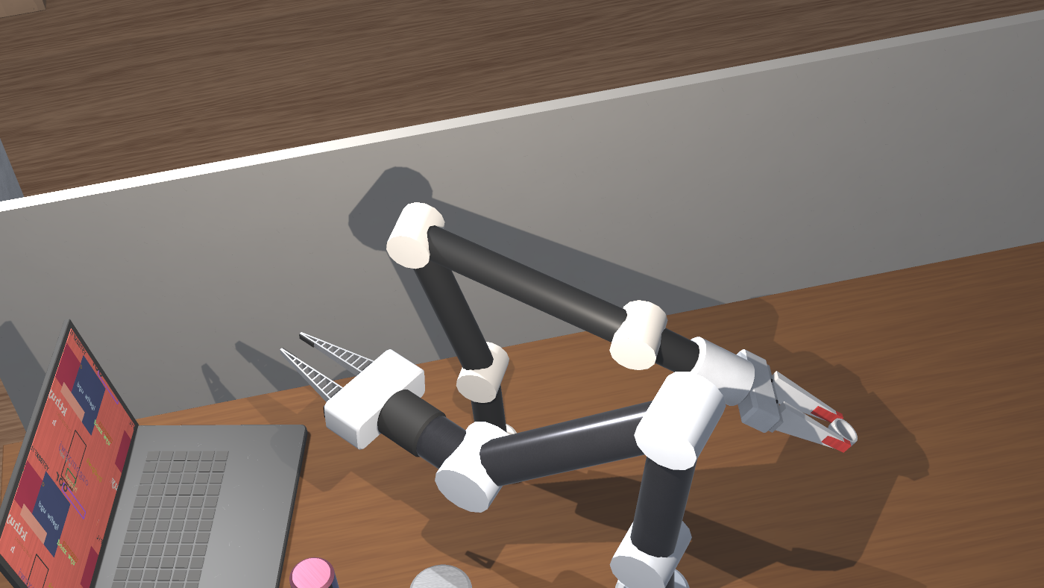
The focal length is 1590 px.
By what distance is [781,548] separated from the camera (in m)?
1.988

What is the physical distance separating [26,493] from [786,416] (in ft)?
2.941

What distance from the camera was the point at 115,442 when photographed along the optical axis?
83.34 inches

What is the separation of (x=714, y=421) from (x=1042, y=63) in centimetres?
93.8

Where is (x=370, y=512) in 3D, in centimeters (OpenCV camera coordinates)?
(-19.7, 28.4, 207.4)

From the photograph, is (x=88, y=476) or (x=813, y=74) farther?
(x=813, y=74)

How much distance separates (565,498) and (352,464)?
0.294m

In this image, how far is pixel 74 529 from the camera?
1.982 metres

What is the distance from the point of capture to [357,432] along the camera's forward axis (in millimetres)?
1818

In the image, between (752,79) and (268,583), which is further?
(752,79)

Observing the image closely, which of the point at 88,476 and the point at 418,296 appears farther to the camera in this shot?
the point at 418,296

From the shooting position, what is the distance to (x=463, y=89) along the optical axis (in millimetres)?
3662

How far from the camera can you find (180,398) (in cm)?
240.1

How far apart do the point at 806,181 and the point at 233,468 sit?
3.014 feet

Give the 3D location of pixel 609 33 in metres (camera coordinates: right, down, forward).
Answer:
(0.208, -0.617, 3.766)

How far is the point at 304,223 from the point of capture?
2201 millimetres

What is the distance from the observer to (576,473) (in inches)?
82.37

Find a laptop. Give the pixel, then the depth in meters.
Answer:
(142,492), 2.108 meters
